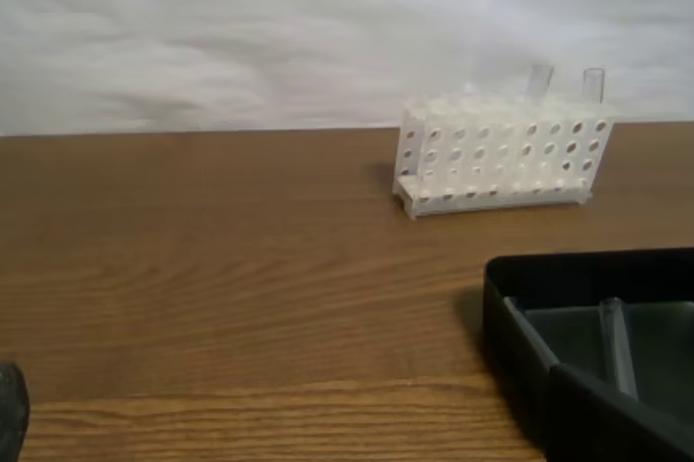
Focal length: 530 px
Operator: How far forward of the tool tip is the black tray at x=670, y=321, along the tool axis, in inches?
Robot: approximately 9.0 in
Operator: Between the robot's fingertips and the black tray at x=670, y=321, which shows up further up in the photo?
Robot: the black tray at x=670, y=321
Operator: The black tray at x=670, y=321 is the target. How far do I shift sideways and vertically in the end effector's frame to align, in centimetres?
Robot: right 25.5 cm, then down 15.9 cm
